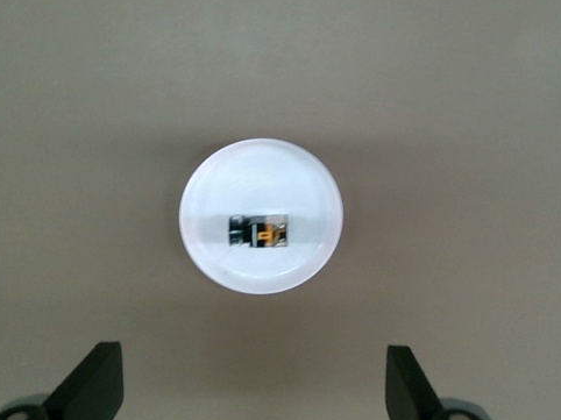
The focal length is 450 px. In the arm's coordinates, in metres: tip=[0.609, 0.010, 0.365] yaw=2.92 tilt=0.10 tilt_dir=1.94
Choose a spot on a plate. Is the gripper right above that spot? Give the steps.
Plate: at (263, 171)
Where the gripper would land: (256, 181)
Offset right in the image ≈ 0.009 m
Offset up in the image ≈ 0.011 m
Image right, in the arm's axes = (cos(yaw), sin(yaw)) = (cos(2.92), sin(2.92)) = (-0.976, 0.220)
Image up, in the arm's axes = (-sin(yaw), cos(yaw)) = (-0.220, -0.976)
Move = offset right × image right + offset up × image up = 0.009 × (-0.976, 0.220) + 0.011 × (-0.220, -0.976) = (-0.011, -0.009) m
New position = tip + move = (0.609, 0.010) + (-0.011, -0.009) = (0.598, 0.001) m
Length of the move = √((-0.011)² + (-0.009)²) = 0.014 m
Lined up (within 0.02 m)? 0.014 < 0.02, so yes
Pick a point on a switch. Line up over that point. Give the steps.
Switch: at (260, 232)
Where the gripper would land: (256, 181)
Offset right in the image ≈ 0.002 m
Offset up in the image ≈ -0.052 m
Image right, in the arm's axes = (cos(yaw), sin(yaw)) = (cos(2.92), sin(2.92)) = (-0.976, 0.220)
Image up, in the arm's axes = (-sin(yaw), cos(yaw)) = (-0.220, -0.976)
Move = offset right × image right + offset up × image up = 0.002 × (-0.976, 0.220) + (-0.052) × (-0.220, -0.976) = (0.009, 0.051) m
New position = tip + move = (0.609, 0.010) + (0.009, 0.051) = (0.618, 0.061) m
Length of the move = √(0.009² + 0.051²) = 0.052 m
Lined up before the move (within 0.02 m)? 0.052 ≥ 0.02, so no
